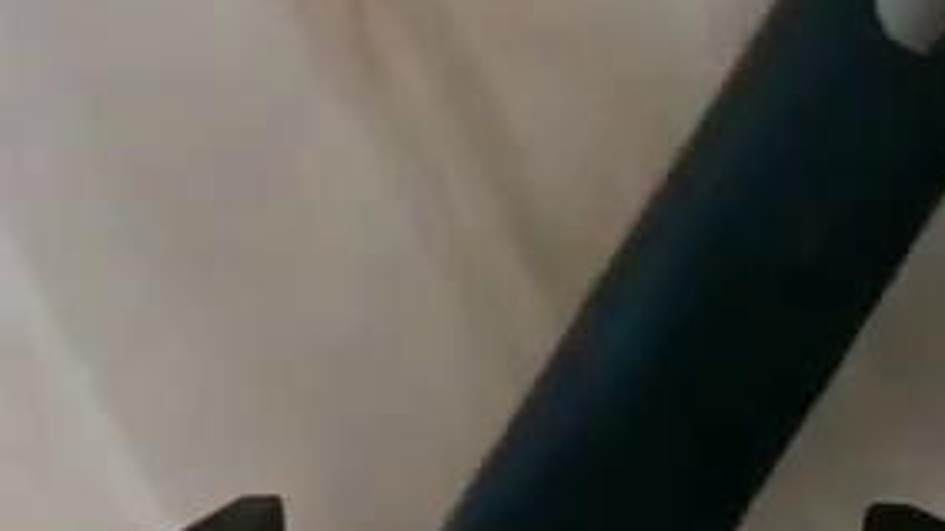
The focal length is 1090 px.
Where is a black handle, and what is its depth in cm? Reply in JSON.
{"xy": [766, 245], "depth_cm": 9.9}
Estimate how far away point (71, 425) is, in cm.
13.9
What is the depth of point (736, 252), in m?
0.099
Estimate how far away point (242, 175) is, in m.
0.127
